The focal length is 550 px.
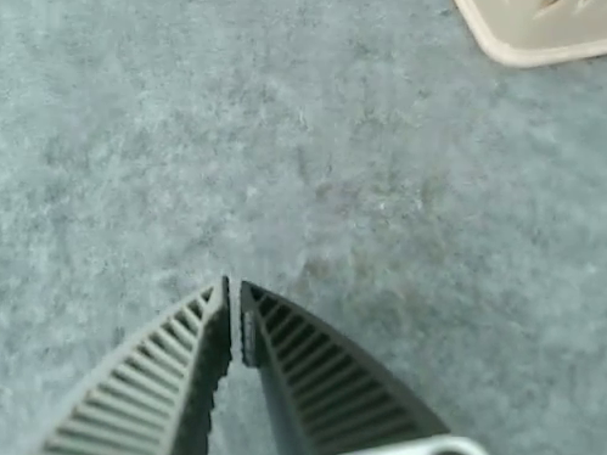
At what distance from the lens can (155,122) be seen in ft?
0.756

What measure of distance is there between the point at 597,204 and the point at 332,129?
0.348ft

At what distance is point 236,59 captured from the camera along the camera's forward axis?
0.249 metres

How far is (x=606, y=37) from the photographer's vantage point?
249 mm

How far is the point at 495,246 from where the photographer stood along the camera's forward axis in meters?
0.207

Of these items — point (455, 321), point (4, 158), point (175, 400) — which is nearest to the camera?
point (175, 400)

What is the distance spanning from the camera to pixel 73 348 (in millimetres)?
184

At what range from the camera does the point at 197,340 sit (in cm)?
10.6

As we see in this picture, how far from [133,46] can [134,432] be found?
0.692ft

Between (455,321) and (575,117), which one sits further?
(575,117)

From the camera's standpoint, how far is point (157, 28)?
258mm

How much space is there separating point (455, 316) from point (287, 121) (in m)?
0.104

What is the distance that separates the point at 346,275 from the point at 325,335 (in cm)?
9.1

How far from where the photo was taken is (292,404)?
0.092m

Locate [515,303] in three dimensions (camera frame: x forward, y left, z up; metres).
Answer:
(0.197, -0.073, -0.026)

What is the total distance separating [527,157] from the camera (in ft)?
0.745

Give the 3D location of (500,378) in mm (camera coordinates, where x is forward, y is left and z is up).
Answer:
(185, -64, -49)

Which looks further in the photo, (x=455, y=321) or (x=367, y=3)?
(x=367, y=3)

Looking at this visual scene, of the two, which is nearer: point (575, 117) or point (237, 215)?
point (237, 215)

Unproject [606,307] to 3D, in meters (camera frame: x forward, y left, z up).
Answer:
(0.198, -0.104, -0.027)

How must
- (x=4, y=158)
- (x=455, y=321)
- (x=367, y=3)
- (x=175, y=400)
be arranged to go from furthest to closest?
1. (x=367, y=3)
2. (x=4, y=158)
3. (x=455, y=321)
4. (x=175, y=400)

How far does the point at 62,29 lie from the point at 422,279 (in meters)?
0.202

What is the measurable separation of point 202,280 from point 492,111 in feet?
0.465
